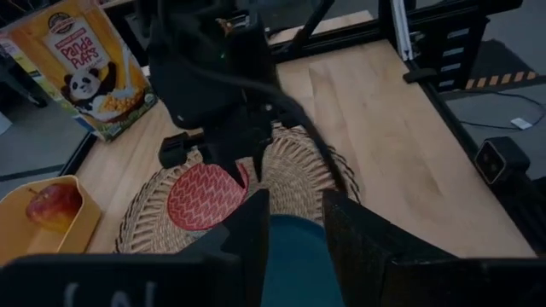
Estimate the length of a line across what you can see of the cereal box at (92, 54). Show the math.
Actual size ~ 18.6 cm
Opposite edges: (47, 92), (117, 34)
Size in pixels = sqrt((117 - 47)**2 + (92 - 34)**2) = 91 px
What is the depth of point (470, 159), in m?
0.385
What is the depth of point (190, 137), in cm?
33.1
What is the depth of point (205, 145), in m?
0.318
